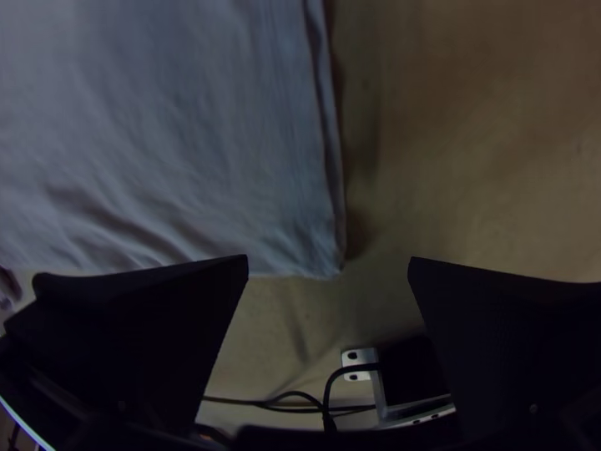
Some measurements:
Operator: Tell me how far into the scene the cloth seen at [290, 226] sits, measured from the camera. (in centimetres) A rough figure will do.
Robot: Depth: 15 cm.
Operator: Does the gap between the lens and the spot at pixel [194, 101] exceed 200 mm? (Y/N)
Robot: N
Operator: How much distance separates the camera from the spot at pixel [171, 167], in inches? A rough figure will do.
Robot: 5 in.
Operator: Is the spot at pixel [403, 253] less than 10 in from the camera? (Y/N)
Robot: Y
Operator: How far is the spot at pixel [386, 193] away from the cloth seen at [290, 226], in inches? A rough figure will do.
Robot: Roughly 2 in in a straight line.
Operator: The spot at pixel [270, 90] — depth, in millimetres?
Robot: The depth is 113 mm.
